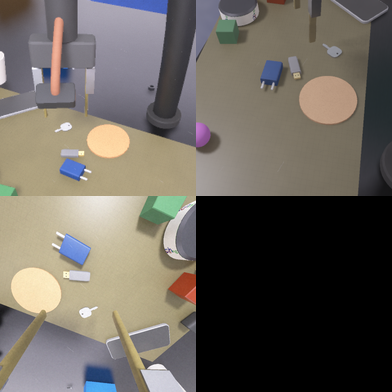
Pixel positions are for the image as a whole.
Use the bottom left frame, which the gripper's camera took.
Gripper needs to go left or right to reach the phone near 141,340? Right
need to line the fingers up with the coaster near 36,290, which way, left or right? Left
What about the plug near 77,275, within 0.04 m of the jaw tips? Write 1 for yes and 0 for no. 0
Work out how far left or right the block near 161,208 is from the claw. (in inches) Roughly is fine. Right 4 in
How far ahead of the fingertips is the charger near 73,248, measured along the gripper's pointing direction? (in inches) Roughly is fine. 3 in
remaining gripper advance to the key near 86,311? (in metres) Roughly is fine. 0.10 m
